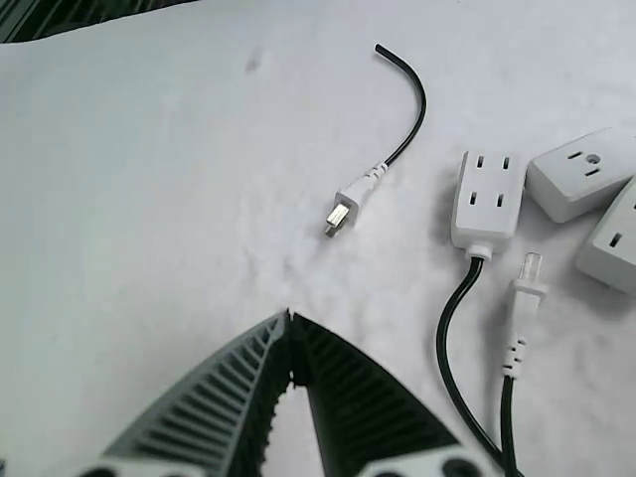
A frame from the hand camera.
Can you tell if the small white two-prong plug at pixel <340, 212> is more than 8.6 cm away from the camera? (yes/no) Answer: yes
Can you tell if the spot at <491, 107> is more than 10 cm away from the camera? (yes/no) Answer: yes
Can you tell if the spot at <220, 333> is more than 37 cm away from the camera? (yes/no) Answer: no
Can you tell if the spot at <476, 47> is more than 50 cm away from the camera? (yes/no) Answer: no
Can you tell if the spot at <274, 435> is more than 40 cm away from the camera? (yes/no) Answer: no
Can you tell if the spot at <586, 286> is more than 40 cm away from the camera? (yes/no) Answer: no
